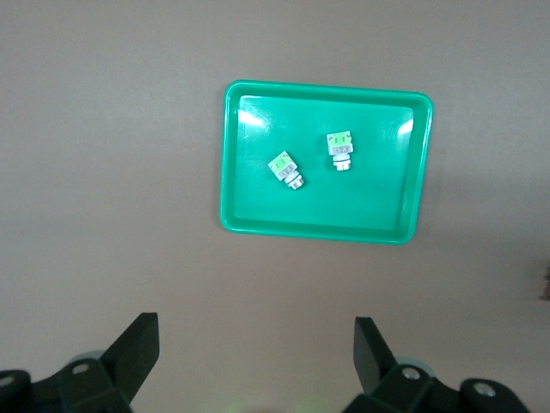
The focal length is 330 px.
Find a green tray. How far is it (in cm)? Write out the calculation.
Pixel: (259, 207)
Opposite edges: (222, 155), (425, 170)
Span in the image = √((425 − 222)² + (170 − 155)²) = 204 px
True span ≈ 33.9 cm
Distance from the camera = focal length × true span / span in the image = 330 × 33.9 / 204 = 54.8 cm
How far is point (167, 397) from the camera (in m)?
0.68
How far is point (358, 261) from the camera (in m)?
0.61
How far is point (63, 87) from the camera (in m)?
0.56
